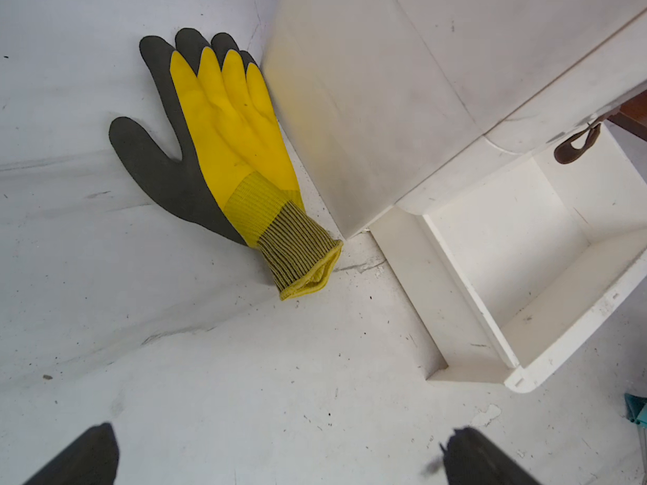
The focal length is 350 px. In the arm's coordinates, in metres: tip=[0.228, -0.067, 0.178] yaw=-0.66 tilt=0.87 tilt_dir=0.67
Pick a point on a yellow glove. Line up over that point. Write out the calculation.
Yellow glove: at (227, 139)
Going straight down, the gripper lands at: (221, 413)
Gap right in the picture ≈ -0.011 m
Gap up in the picture ≈ 0.187 m
Picture right, in the arm's axes = (cos(yaw), sin(yaw)) = (cos(-0.66), sin(-0.66)) = (0.790, -0.613)
Picture up, in the arm's axes = (-sin(yaw), cos(yaw)) = (0.613, 0.790)
Move = gap right · picture right + gap up · picture up = -0.011 · (0.790, -0.613) + 0.187 · (0.613, 0.790) = (0.106, 0.154) m
Target = tip + move = (0.228, -0.067) + (0.106, 0.154) = (0.334, 0.087) m
Distance to move = √(0.106² + 0.154²) = 0.187 m
Lined up before moving (within 0.02 m)? 0.187 ≥ 0.02, so no
